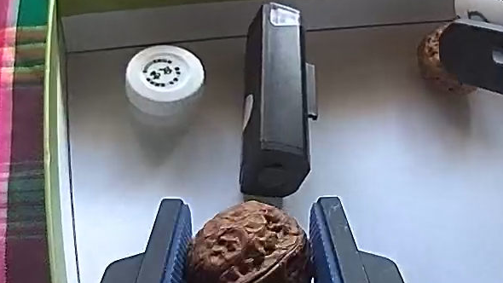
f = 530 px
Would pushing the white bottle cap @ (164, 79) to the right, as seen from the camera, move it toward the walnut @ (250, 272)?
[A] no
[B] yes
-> [B] yes
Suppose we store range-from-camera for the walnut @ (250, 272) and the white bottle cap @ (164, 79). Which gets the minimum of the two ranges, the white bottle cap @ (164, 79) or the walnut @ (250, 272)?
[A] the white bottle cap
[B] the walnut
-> [B] the walnut
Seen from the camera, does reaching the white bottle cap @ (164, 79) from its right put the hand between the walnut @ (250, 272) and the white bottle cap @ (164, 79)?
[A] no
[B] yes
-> [B] yes
